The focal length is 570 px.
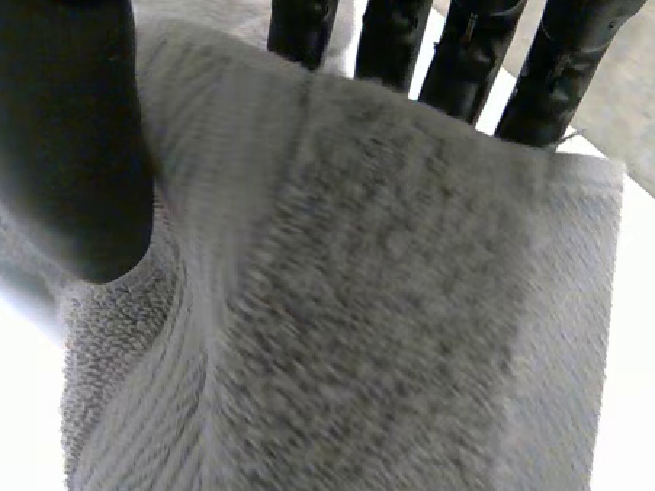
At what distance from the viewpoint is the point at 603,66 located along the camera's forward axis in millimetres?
612

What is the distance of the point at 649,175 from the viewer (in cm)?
59.6

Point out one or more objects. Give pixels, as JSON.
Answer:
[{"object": "towel", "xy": [359, 342]}]

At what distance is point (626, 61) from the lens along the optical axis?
0.59 metres

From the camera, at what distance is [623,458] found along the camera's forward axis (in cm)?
34.2

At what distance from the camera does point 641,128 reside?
0.59 metres

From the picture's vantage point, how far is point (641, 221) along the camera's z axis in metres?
0.52
